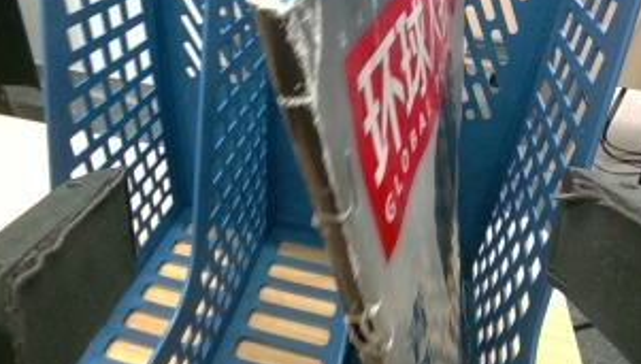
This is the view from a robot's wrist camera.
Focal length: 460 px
The estimated depth of pixel <231, 326> from the camera is 32.1 cm.
Checking the blue rack seen at <171, 81> against pixel <233, 207>, the one with less depth is pixel <233, 207>.
Measured in 3D, the distance from the blue rack seen at <171, 81> to pixel <175, 173> is 8.0 cm.
When pixel <194, 28> and pixel <69, 133> are compared by camera distance, the farther is pixel <194, 28>.
The camera's distance to pixel <182, 362> comes out to 25.0 cm.
